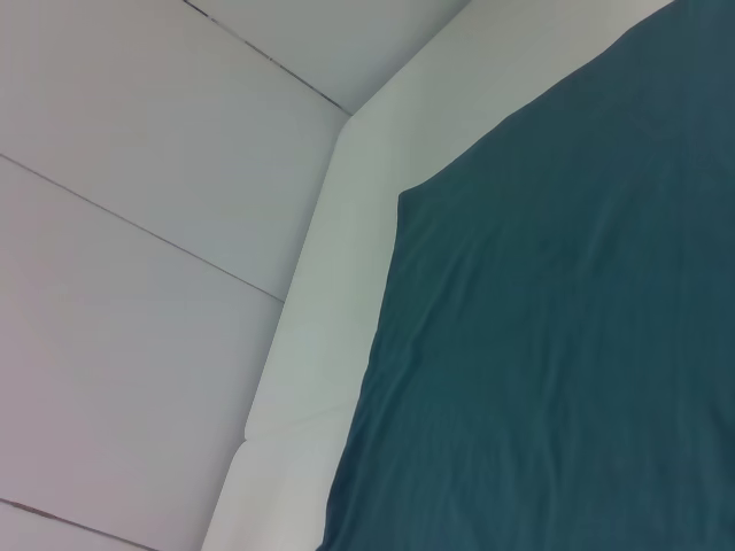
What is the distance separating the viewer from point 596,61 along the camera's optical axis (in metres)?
0.63

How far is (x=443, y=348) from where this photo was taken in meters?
0.61

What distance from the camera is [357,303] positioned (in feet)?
2.69

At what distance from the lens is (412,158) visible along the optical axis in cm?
89.1

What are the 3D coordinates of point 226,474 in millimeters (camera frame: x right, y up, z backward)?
(-198, -264, -937)

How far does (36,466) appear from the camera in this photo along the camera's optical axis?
82.7cm

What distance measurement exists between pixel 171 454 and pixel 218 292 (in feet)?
0.79

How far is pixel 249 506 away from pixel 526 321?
0.45 meters

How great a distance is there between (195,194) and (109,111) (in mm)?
165

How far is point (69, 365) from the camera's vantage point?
0.89m

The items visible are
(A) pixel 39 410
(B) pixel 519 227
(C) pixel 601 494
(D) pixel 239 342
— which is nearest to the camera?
(C) pixel 601 494

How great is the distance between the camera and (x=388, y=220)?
0.86 meters

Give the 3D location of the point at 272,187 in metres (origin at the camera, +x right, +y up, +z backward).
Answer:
(-0.166, 0.147, -1.129)

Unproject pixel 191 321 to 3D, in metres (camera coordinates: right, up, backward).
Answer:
(-0.260, -0.063, -0.988)

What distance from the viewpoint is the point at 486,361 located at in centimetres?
55.1

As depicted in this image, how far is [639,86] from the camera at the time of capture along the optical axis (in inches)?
21.86

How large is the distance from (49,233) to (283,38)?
47.7 centimetres

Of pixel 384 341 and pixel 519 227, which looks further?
pixel 384 341

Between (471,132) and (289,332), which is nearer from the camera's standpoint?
(471,132)

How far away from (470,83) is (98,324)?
1.868 ft

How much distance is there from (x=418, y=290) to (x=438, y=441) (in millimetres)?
191

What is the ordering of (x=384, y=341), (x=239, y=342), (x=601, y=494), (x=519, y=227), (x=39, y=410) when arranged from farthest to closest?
(x=239, y=342)
(x=39, y=410)
(x=384, y=341)
(x=519, y=227)
(x=601, y=494)

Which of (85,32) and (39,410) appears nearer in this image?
(39,410)
